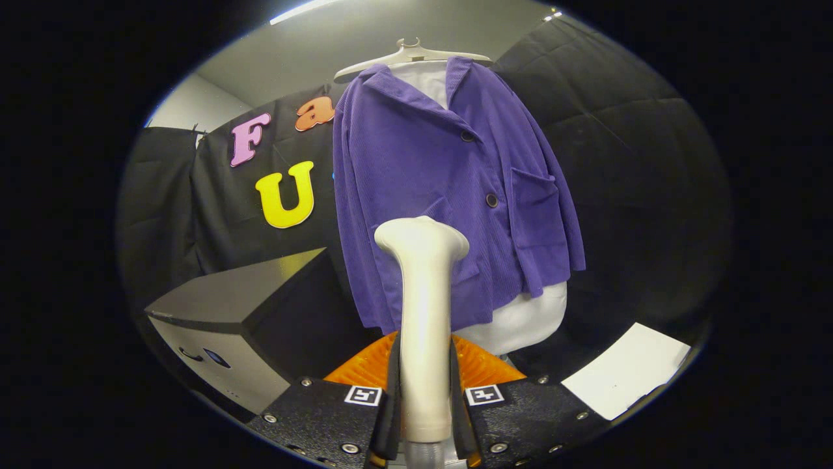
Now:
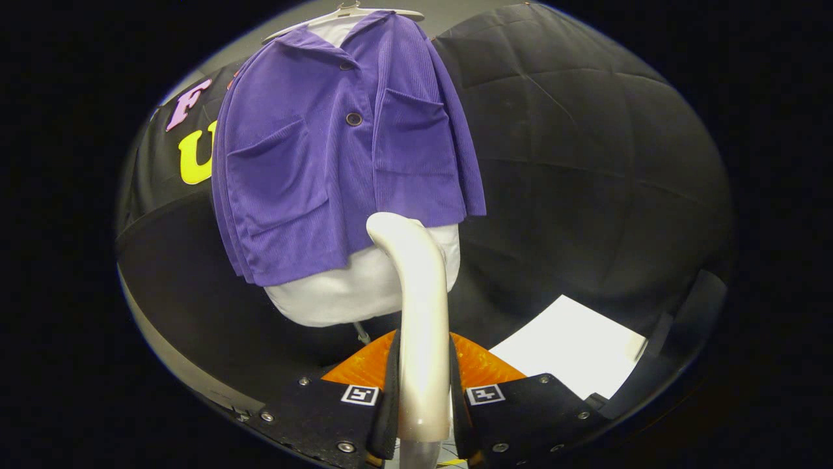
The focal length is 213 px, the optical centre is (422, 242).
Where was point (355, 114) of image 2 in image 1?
[492, 195]
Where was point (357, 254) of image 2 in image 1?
[496, 311]
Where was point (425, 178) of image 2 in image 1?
[546, 247]
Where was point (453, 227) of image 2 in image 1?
[563, 283]
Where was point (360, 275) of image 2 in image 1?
[496, 326]
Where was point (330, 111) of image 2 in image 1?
[471, 191]
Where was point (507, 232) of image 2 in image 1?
[590, 271]
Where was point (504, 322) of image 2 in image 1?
[584, 353]
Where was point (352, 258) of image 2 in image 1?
[492, 315]
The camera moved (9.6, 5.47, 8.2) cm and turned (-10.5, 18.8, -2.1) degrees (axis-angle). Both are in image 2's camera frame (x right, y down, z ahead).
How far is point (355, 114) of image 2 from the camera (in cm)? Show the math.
Match in image 1: (492, 195)
Lens distortion: too large to triangulate
Depth by eye ≈ 21.9 cm
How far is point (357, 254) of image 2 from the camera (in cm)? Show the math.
Match in image 1: (496, 311)
Lens distortion: too large to triangulate
Depth by eye ≈ 29.6 cm
